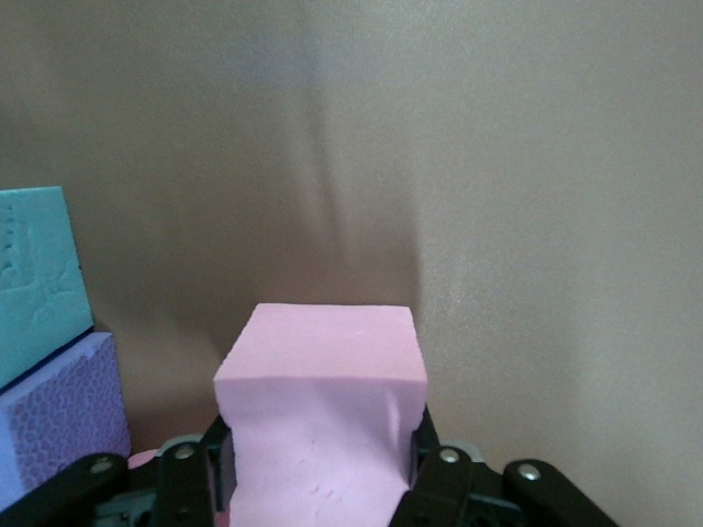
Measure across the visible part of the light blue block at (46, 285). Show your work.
Physical span ≈ 6.1 cm
Endpoints: (46, 188), (46, 357)
Apparent span = 357 - 188 = 169 px
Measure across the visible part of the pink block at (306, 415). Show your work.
Physical span ≈ 5.8 cm
Endpoints: (222, 415), (421, 415)
Apparent span = 421 - 222 = 199 px
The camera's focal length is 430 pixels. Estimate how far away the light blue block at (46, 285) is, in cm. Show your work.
Depth = focal length × physical span / apparent span = 430 × 6.1 / 169 = 15.5 cm
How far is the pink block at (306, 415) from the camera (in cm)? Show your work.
Depth = focal length × physical span / apparent span = 430 × 5.8 / 199 = 12.5 cm
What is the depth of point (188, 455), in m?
0.114
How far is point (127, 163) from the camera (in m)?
0.161
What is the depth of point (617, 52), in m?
0.155
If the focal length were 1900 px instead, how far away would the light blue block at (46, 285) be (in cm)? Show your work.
Depth = focal length × physical span / apparent span = 1900 × 6.1 / 169 = 68.6 cm
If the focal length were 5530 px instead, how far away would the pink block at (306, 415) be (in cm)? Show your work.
Depth = focal length × physical span / apparent span = 5530 × 5.8 / 199 = 161.2 cm
